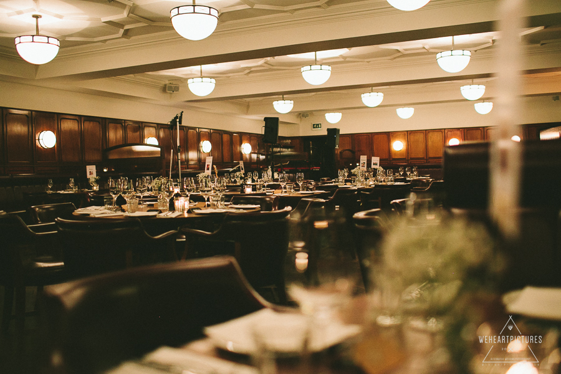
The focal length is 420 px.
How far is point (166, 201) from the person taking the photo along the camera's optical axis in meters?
3.98

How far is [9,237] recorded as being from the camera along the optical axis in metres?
2.76

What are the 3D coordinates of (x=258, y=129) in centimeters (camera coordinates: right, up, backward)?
(-92, 244, -1781)

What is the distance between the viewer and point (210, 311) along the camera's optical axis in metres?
1.24

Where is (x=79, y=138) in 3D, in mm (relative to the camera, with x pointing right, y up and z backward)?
(-5045, 1228, -10461)

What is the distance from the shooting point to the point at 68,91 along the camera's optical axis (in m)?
10.2

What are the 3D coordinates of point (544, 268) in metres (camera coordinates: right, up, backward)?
(1.45, -0.45, -2.29)

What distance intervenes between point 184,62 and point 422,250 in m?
7.81

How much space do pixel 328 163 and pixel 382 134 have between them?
2730mm

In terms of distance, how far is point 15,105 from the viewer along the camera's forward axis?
359 inches

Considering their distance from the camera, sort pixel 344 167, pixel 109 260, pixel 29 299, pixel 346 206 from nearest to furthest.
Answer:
pixel 109 260 → pixel 29 299 → pixel 346 206 → pixel 344 167

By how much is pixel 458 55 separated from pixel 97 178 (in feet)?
26.1

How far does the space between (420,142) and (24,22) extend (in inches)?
549

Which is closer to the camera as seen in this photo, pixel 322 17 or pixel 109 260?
pixel 109 260

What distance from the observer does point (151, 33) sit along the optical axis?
7578 millimetres

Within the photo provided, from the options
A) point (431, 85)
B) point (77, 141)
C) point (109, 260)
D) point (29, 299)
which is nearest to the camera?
point (109, 260)

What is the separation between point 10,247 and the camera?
2.76 meters

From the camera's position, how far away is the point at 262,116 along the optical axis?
55.7 feet

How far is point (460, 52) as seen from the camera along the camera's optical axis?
7383 mm

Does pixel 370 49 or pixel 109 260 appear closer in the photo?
pixel 109 260

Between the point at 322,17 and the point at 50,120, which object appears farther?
the point at 50,120

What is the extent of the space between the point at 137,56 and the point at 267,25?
2.61 meters

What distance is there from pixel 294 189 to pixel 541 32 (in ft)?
19.2
